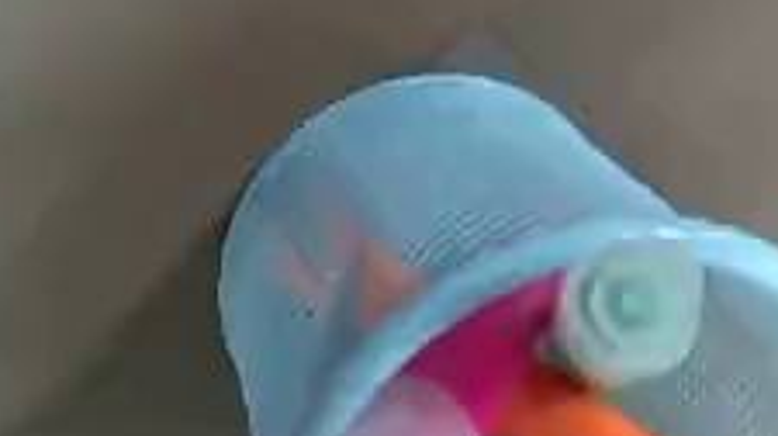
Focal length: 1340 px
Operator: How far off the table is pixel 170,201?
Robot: It's 0.0 cm up.
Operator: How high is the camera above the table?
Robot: It's 24.1 cm up.
